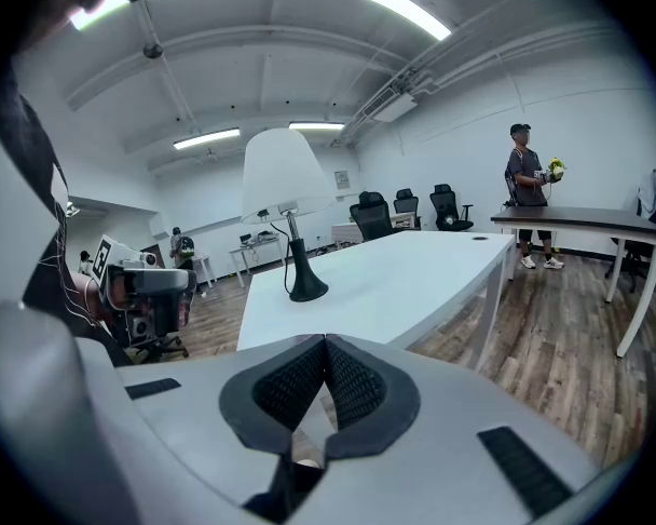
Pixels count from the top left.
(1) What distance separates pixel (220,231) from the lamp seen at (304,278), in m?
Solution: That's roughly 4.31 m.
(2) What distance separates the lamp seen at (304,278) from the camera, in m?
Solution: Its depth is about 0.39 m.
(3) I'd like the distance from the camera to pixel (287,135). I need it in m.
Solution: About 0.27 m from the camera.
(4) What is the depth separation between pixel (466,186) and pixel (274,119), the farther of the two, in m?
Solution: Estimated 0.36 m.
